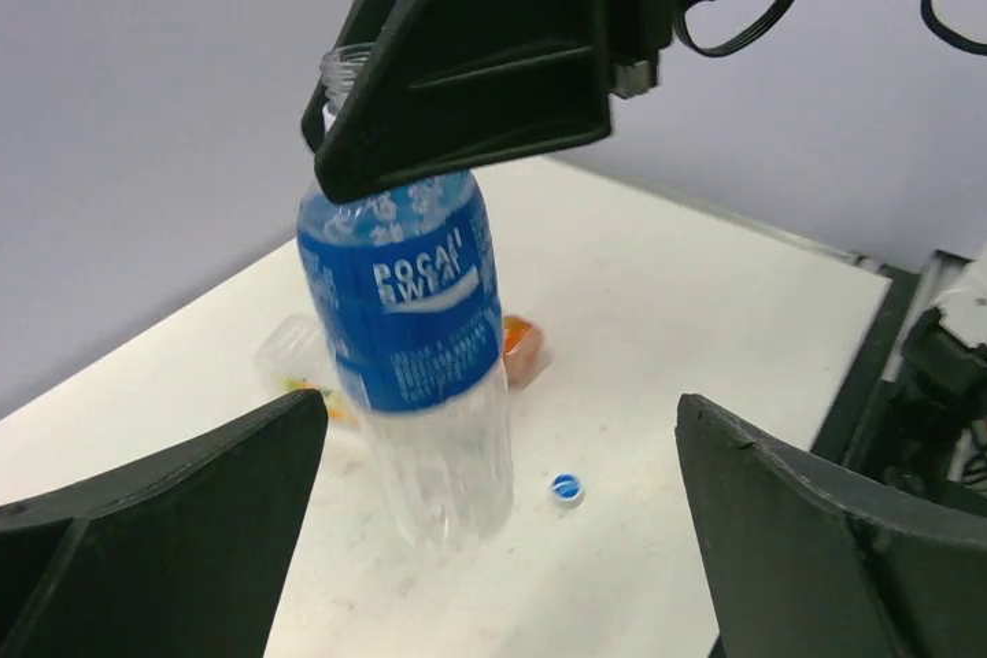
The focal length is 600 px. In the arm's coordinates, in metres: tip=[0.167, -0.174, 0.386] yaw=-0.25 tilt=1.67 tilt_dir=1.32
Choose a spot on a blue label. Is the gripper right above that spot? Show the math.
Blue label: pixel (403, 294)
Spot straight below the gripper: below the image
Gap right in the image ≈ -0.029 m
Gap up in the image ≈ 0.038 m
Image right, in the arm's axes = (cos(yaw), sin(yaw)) = (cos(-0.25), sin(-0.25)) = (0.969, -0.247)
Image up, in the arm's axes = (-sin(yaw), cos(yaw)) = (0.247, 0.969)
Move = gap right × image right + gap up × image up = -0.029 × (0.969, -0.247) + 0.038 × (0.247, 0.969) = (-0.019, 0.044) m
New position = tip + move = (0.167, -0.174) + (-0.019, 0.044) = (0.148, -0.130) m
Length of the move = √((-0.019)² + 0.044²) = 0.048 m
Lined up (within 0.02 m)? 0.048 ≥ 0.02, so no
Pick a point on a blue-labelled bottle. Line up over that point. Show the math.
Blue-labelled bottle: pixel (395, 247)
Spot straight below the gripper: below the image
Gap right in the image ≈ -0.030 m
Gap up in the image ≈ 0.041 m
Image right, in the arm's axes = (cos(yaw), sin(yaw)) = (cos(-0.25), sin(-0.25)) = (0.969, -0.247)
Image up, in the arm's axes = (-sin(yaw), cos(yaw)) = (0.247, 0.969)
Move = gap right × image right + gap up × image up = -0.030 × (0.969, -0.247) + 0.041 × (0.247, 0.969) = (-0.019, 0.047) m
New position = tip + move = (0.167, -0.174) + (-0.019, 0.047) = (0.148, -0.127) m
Length of the move = √((-0.019)² + 0.047²) = 0.051 m
Lined up before the move (within 0.02 m)? 0.051 ≥ 0.02, so no
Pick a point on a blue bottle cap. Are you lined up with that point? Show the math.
Blue bottle cap: pixel (564, 485)
Spot straight below the gripper: below the image
Gap right in the image ≈ 0.042 m
Gap up in the image ≈ 0.192 m
Image right, in the arm's axes = (cos(yaw), sin(yaw)) = (cos(-0.25), sin(-0.25)) = (0.969, -0.247)
Image up, in the arm's axes = (-sin(yaw), cos(yaw)) = (0.247, 0.969)
Move = gap right × image right + gap up × image up = 0.042 × (0.969, -0.247) + 0.192 × (0.247, 0.969) = (0.088, 0.176) m
New position = tip + move = (0.167, -0.174) + (0.088, 0.176) = (0.255, 0.002) m
Length of the move = √(0.088² + 0.176²) = 0.197 m
Lined up (within 0.02 m)? 0.197 ≥ 0.02, so no
